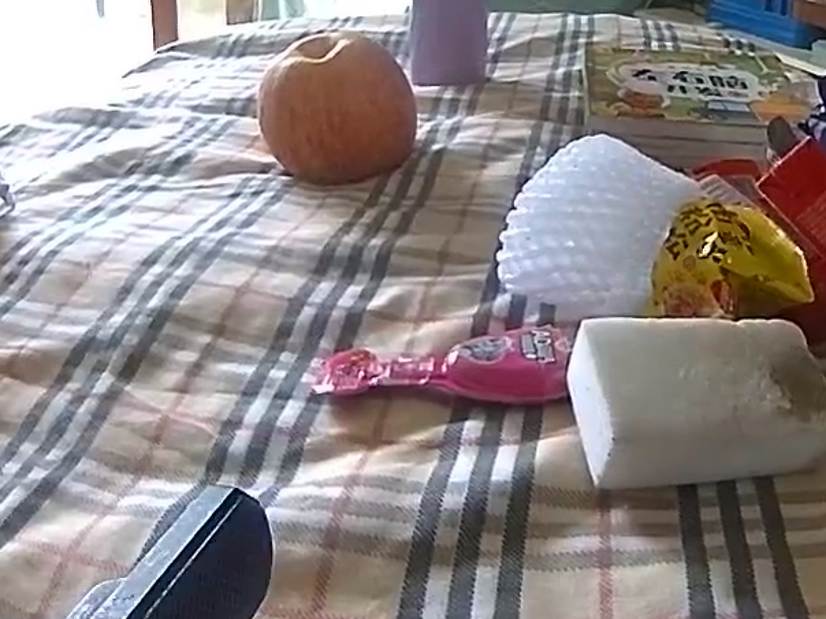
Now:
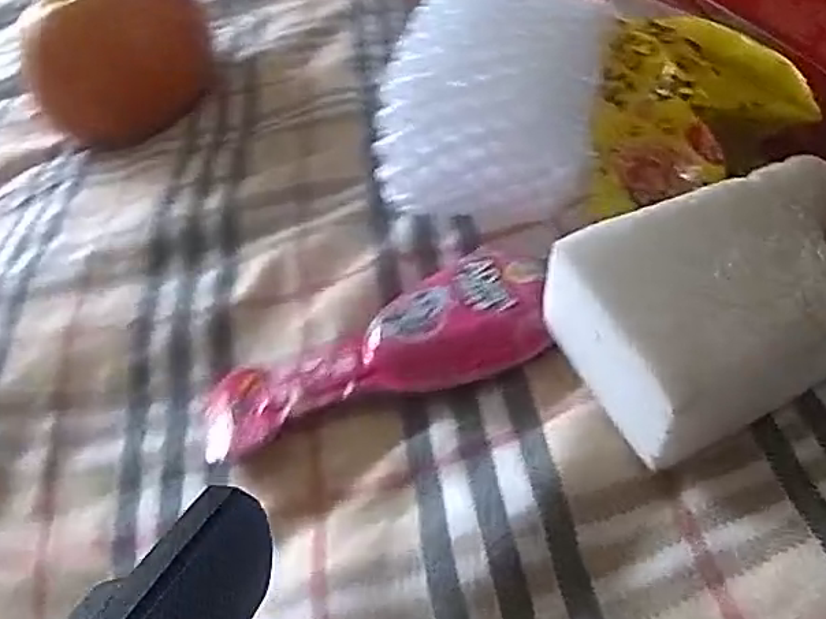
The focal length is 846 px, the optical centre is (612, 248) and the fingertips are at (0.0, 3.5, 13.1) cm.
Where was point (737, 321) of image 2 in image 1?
[680, 407]
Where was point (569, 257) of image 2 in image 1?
[586, 334]
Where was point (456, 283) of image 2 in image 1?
[520, 339]
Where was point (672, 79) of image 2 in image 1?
[712, 246]
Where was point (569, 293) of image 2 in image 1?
[581, 358]
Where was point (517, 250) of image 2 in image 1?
[574, 337]
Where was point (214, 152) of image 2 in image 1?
[388, 209]
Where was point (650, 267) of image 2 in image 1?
[636, 355]
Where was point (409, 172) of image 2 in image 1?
[517, 260]
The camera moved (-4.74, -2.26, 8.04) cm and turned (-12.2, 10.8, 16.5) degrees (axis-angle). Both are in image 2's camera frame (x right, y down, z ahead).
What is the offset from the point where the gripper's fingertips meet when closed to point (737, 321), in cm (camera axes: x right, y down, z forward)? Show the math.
Match in image 1: (680, 407)
Lens distortion: small
With the camera's turn undone = (680, 407) rotated by (12.2, -10.8, -16.5) degrees = (538, 224)
Disparity in x = 538 - 737 = -199 px
Pixels from centre = 538 - 612 = -74 px
Depth = (focal length * move right - pixels from centre * move ahead) / disparity = (846 * (-4.74) - (-74) * 8.04) / (-199) = (-4010.04 - (-594.96)) / (-199) = -3415.08 / (-199) = 17.2 cm
Right of the camera = (x - centre x) * depth / focal length = (737 - 612) * 17.2 / 846 = 2.5 cm
Down from the camera = (y - centre y) * depth / focal length = (321 - 248) * 17.2 / 846 = 1.5 cm
Offset = (right, down, depth) - fingertips = (2.5, 1.5, 17.2) - (0.0, 3.5, 13.1) = (2.5, -2.0, 4.1) cm
Between the fingers? no
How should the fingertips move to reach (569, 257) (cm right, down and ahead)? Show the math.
Match in image 1: (586, 334)
Lens distortion: small
With the camera's turn undone = (586, 334) rotated by (12.2, -10.8, -16.5) degrees = (425, 182)
Disparity in x = 425 - 569 = -144 px
Pixels from centre = 425 - 612 = -187 px
Depth = (focal length * move right - pixels from centre * move ahead) / disparity = (846 * (-4.74) - (-187) * 8.04) / (-144) = (-4010.04 - (-1503.48)) / (-144) = -2506.56 / (-144) = 17.4 cm
Right of the camera = (x - centre x) * depth / focal length = (569 - 612) * 17.4 / 846 = -0.9 cm
Down from the camera = (y - centre y) * depth / focal length = (257 - 248) * 17.4 / 846 = 0.2 cm
Offset = (right, down, depth) - fingertips = (-0.9, 0.2, 17.4) - (0.0, 3.5, 13.1) = (-0.9, -3.3, 4.3) cm
Between the fingers? no
